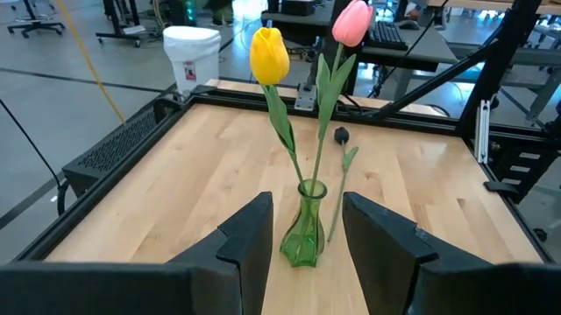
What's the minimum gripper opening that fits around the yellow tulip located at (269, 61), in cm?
3.0 centimetres
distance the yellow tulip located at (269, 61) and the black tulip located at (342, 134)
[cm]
48.2 centimetres
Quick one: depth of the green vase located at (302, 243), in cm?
39.0 centimetres
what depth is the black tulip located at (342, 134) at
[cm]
67.5 centimetres
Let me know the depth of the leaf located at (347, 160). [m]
0.607 metres
